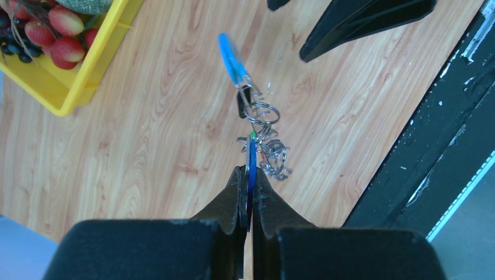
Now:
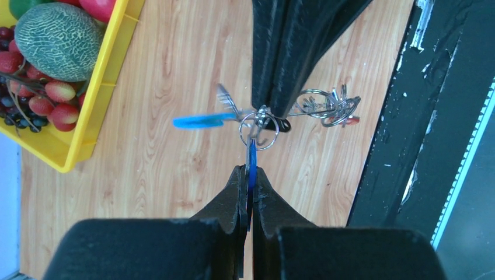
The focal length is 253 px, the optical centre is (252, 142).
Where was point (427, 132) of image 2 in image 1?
[450, 144]
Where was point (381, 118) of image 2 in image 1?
[410, 122]
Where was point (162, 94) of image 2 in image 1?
[184, 49]
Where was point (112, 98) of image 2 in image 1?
[123, 42]
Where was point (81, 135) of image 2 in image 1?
[85, 78]
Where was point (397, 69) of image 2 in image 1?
[441, 76]
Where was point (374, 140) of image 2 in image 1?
[397, 141]
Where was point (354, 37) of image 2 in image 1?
[407, 33]
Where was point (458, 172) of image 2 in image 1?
[466, 186]
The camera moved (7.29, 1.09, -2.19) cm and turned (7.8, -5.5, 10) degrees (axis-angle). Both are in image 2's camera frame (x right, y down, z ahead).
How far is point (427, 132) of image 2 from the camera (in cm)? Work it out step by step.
Same point in image 1: (450, 144)
Lens distortion: small
Corrected for the turn = (450, 144) rotated by (-7.8, 5.5, -10) degrees = (493, 140)
Shift in x = 493 − 427 = 66 px
Pixels from centre = 493 − 252 = 241 px
Depth = (focal length × move right − pixels from centre × move ahead) / shift = (253 × 7.29 − 241 × (-2.19)) / 66 = (1844.37 − (-527.79)) / 66 = 2372.16 / 66 = 35.9 cm
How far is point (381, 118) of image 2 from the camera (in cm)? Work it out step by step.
Same point in image 1: (410, 122)
Lens distortion: small
Corrected for the turn = (410, 122) rotated by (-7.8, 5.5, -10) degrees = (441, 125)
Shift in x = 441 − 381 = 60 px
Pixels from centre = 441 − 252 = 189 px
Depth = (focal length × move right − pixels from centre × move ahead) / shift = (253 × 7.29 − 189 × (-2.19)) / 60 = (1844.37 − (-413.91)) / 60 = 2258.28 / 60 = 37.6 cm
